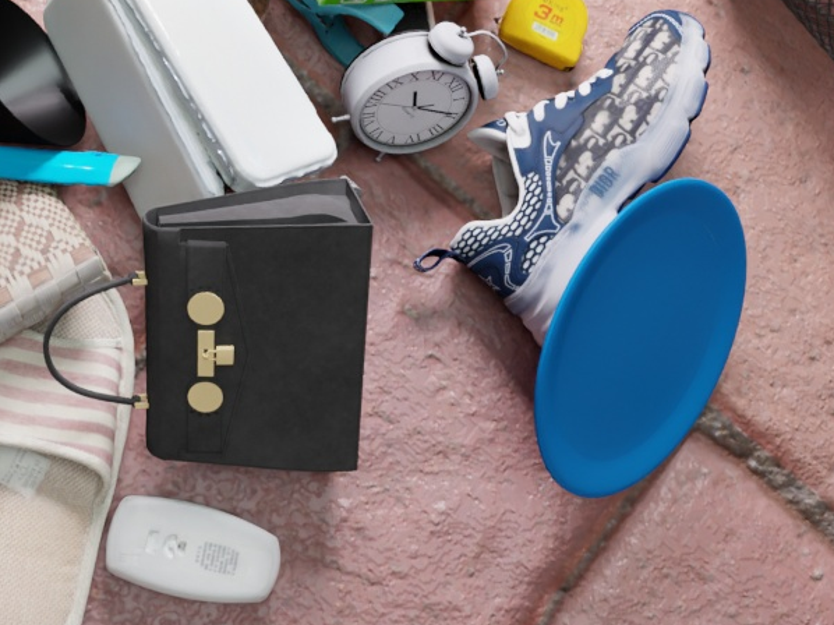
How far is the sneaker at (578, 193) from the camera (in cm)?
91.4
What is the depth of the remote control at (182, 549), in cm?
83.8
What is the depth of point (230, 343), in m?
0.770
